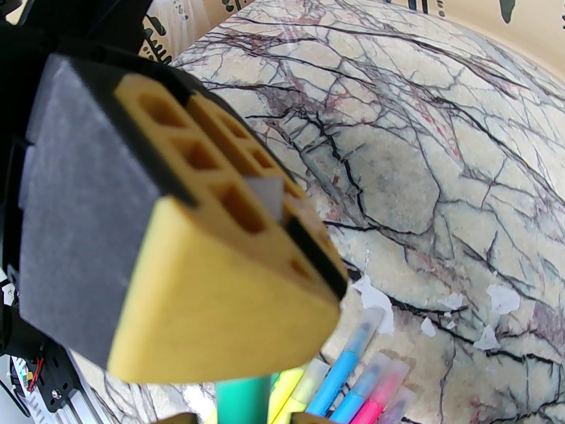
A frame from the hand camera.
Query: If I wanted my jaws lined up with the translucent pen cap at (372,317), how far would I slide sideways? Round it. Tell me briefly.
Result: Roughly 10 cm right.
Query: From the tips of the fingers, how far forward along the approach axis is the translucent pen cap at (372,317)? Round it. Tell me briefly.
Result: Approx. 12 cm.
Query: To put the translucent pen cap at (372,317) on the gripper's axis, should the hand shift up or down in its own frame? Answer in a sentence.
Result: Go down.
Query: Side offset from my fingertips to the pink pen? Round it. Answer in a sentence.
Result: It's 11 cm right.
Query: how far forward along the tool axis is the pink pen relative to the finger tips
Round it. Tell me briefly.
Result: Roughly 8 cm.
